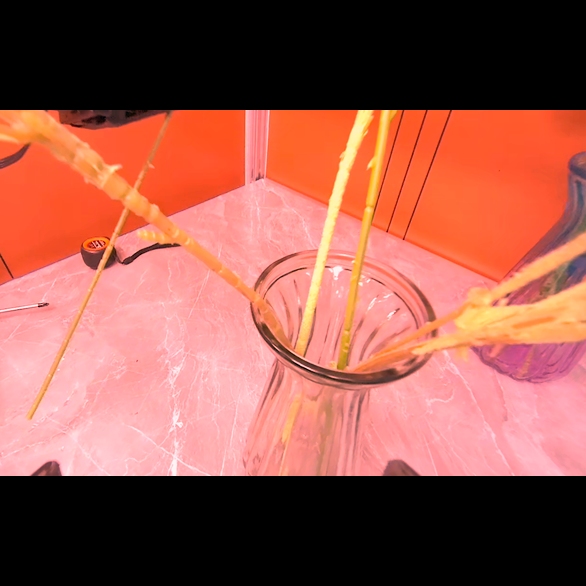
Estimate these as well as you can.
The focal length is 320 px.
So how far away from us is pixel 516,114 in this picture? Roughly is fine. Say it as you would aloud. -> fifty-two centimetres
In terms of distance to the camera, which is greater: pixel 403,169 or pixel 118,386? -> pixel 403,169
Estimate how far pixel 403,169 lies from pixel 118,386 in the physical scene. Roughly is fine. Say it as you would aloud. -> sixty centimetres
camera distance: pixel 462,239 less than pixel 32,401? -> no
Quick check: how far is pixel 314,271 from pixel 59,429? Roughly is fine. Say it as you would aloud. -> thirty-three centimetres
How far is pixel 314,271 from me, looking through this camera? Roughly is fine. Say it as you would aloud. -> twenty-one centimetres
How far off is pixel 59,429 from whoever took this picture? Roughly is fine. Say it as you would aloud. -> thirty-one centimetres
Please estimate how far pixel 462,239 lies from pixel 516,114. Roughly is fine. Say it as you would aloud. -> nineteen centimetres
